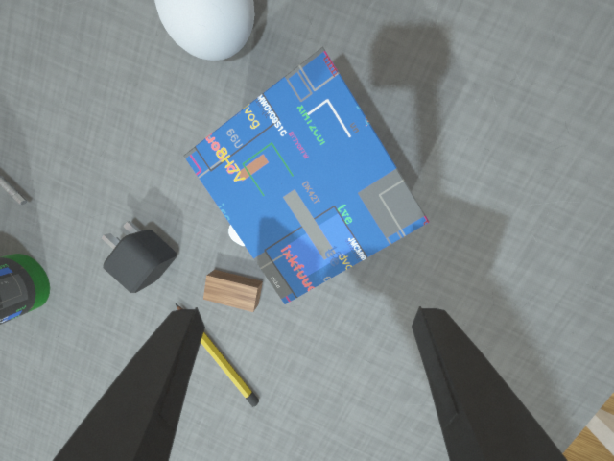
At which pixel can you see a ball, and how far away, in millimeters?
(208, 25), 189 millimeters

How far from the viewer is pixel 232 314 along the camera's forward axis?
0.953ft

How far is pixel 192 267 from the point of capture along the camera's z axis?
0.286 metres

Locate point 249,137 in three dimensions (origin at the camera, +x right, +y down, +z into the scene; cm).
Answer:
(-3.4, -5.5, 17.4)

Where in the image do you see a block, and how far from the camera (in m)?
(232, 290), 0.267 m

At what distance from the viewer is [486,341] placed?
0.261 metres

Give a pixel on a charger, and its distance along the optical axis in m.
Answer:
(137,257), 0.248 m

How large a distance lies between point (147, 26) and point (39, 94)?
0.125 meters

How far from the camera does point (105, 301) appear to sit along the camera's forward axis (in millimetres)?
308

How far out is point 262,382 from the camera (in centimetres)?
30.1

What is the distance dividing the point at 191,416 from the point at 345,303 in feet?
0.716

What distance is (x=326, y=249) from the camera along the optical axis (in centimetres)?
18.1

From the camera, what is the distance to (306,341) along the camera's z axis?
285mm

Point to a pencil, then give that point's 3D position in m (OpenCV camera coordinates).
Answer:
(227,369), at (-0.079, 0.139, 0.294)

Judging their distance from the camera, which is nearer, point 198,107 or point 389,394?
point 198,107

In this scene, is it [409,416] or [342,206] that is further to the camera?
[409,416]

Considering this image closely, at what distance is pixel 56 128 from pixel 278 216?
25.5cm

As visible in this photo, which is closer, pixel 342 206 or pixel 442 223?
pixel 342 206

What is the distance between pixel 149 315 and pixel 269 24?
0.964 feet

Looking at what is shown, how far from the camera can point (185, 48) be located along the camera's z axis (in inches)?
8.21

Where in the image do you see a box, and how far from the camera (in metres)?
(306, 180), 0.174 metres

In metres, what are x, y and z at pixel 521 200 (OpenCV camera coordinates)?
(0.171, -0.024, 0.235)
